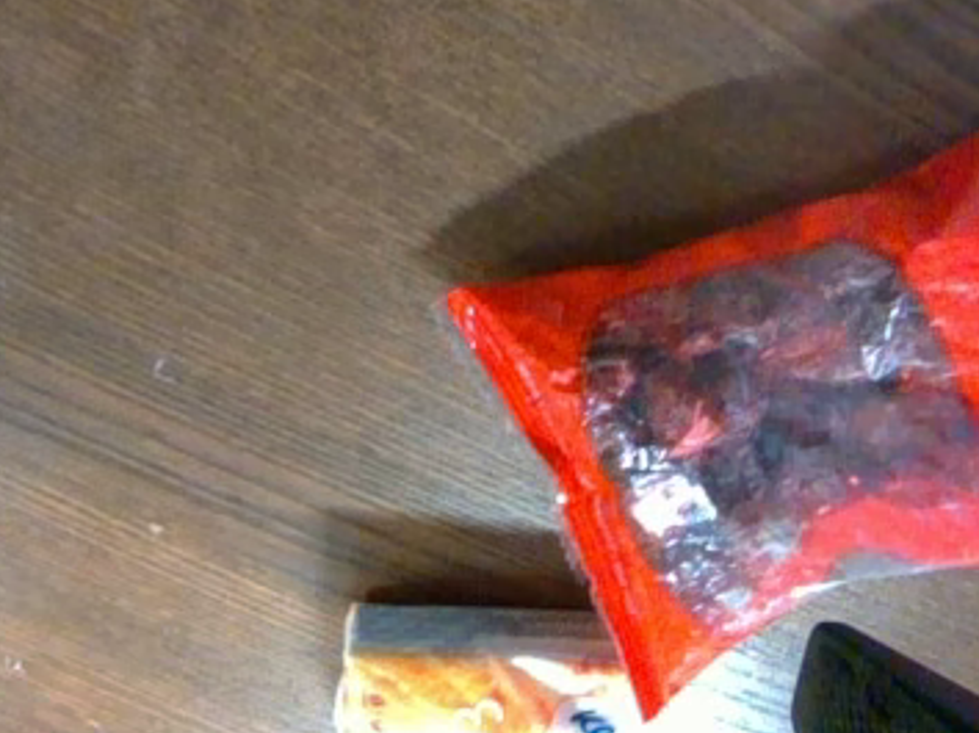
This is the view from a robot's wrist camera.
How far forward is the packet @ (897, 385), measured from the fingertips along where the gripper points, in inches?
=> Roughly 3.6 inches ahead of the tips.
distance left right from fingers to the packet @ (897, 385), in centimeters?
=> Close to 11.1 centimeters right.
